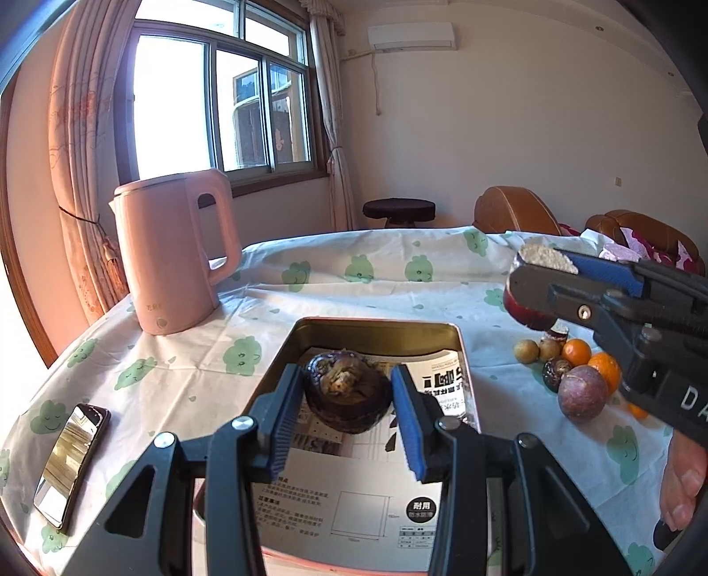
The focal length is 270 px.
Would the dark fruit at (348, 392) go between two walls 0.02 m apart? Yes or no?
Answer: No
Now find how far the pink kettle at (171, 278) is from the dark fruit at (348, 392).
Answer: About 0.316 m
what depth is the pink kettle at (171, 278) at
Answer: About 0.305 m
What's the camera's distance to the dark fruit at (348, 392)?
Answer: About 0.105 m
